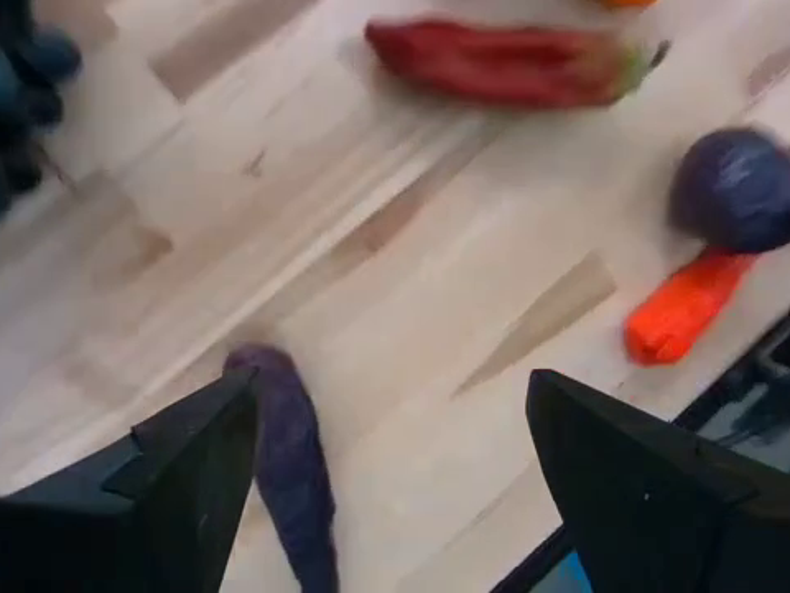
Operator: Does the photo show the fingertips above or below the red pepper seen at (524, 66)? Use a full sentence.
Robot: In the photo, the fingertips are below the red pepper seen at (524, 66).
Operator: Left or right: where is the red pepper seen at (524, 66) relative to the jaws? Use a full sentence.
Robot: The red pepper seen at (524, 66) lies to the gripper's right.
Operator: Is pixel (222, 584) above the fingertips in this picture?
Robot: No.
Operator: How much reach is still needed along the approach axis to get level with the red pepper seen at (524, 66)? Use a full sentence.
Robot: Moving straight along its axis, the tool tip reaches the level of the red pepper seen at (524, 66) after 155 mm.
